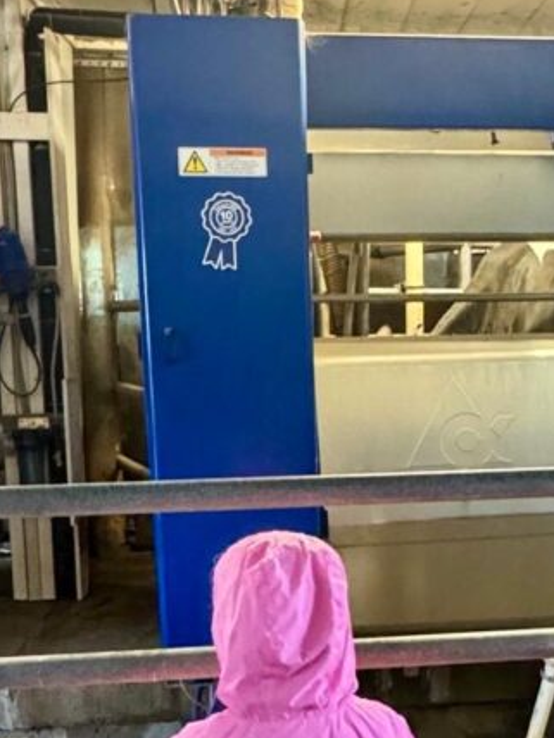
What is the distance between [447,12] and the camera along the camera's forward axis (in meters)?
5.82

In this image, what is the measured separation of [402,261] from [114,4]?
224 centimetres

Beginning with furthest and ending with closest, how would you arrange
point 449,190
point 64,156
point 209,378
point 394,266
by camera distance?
point 394,266 → point 64,156 → point 449,190 → point 209,378

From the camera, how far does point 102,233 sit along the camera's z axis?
5394mm

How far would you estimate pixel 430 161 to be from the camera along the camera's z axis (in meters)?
4.07

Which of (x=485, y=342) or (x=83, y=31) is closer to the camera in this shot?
(x=485, y=342)

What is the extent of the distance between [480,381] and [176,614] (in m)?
1.23

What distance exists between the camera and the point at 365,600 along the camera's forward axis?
3.31 meters

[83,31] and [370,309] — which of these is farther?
[370,309]

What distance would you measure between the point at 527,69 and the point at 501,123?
0.56 ft

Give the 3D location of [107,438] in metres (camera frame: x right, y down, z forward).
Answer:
(-0.86, 0.38, 5.37)

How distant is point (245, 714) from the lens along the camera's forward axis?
1093 mm

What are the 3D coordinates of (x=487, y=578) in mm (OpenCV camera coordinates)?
(717, 717, 3301)

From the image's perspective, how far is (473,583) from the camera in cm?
330

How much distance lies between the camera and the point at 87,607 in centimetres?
434

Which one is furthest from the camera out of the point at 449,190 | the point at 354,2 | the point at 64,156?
the point at 354,2

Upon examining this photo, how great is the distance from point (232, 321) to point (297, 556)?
2.07 m

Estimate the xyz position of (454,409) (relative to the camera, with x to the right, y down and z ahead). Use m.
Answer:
(0.59, 0.14, 3.26)

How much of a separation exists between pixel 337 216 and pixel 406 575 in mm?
1569

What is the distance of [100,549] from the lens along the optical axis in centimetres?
553

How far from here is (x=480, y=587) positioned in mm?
3301

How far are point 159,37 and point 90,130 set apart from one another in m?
2.45

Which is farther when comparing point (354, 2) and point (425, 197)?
point (354, 2)
